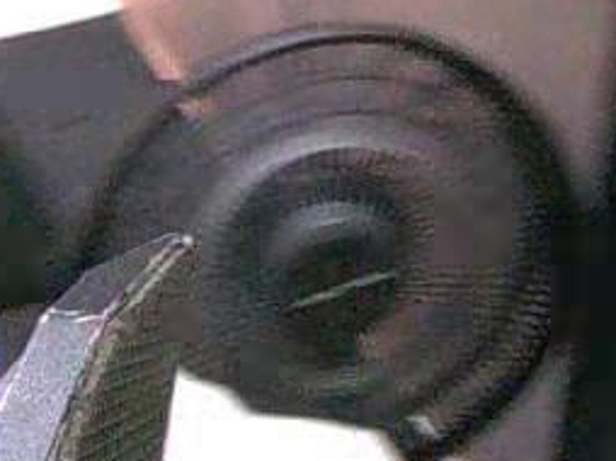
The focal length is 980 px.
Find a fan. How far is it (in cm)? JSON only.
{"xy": [369, 195], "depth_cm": 64.0}
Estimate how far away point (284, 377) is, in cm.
65.0
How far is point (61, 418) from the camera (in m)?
0.076
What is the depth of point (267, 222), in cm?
62.8
